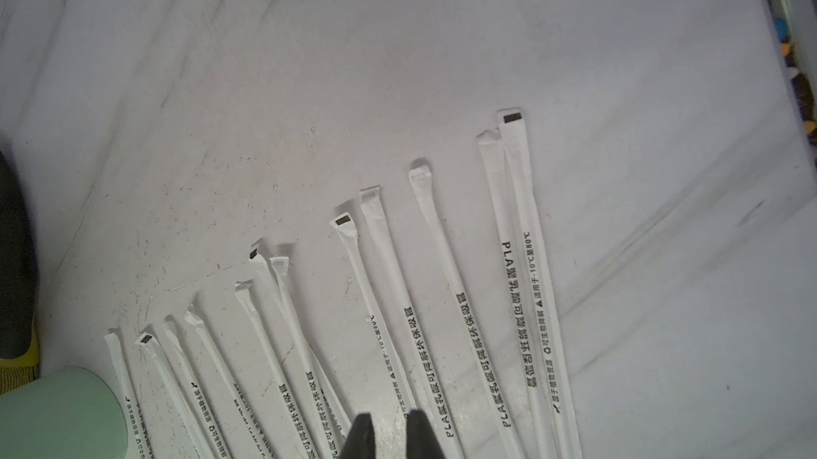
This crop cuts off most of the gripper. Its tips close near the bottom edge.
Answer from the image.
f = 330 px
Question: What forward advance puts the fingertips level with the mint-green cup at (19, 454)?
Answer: about 8.3 centimeters

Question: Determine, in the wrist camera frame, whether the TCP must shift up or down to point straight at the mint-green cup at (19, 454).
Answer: down

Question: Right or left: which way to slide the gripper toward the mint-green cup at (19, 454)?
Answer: left

